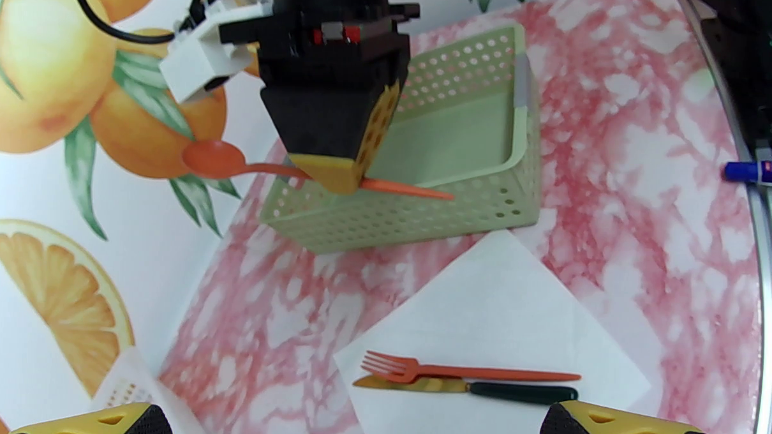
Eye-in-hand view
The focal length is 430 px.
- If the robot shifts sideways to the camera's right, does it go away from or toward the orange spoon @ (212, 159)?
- away from
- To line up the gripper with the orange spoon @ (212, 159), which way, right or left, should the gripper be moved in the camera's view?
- left
